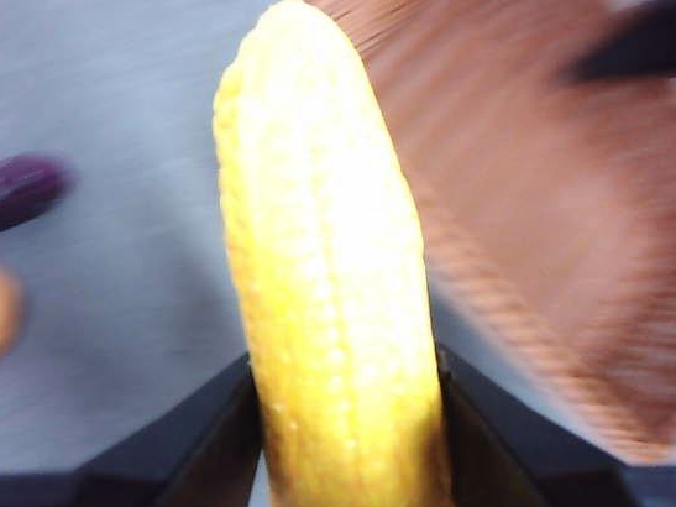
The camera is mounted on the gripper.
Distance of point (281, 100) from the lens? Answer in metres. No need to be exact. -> 0.10 metres
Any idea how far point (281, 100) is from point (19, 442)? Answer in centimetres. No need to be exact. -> 33 centimetres
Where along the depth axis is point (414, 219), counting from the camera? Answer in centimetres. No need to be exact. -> 11 centimetres
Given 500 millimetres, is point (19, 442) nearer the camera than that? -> Yes
